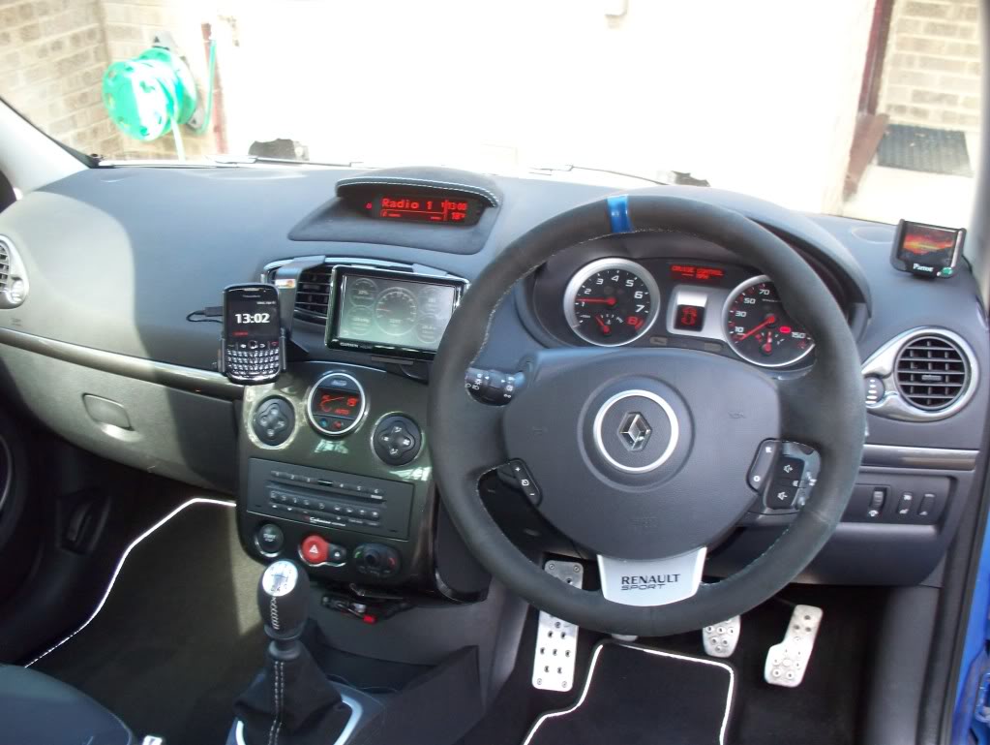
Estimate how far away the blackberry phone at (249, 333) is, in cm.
110.7
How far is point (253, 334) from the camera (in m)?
1.115
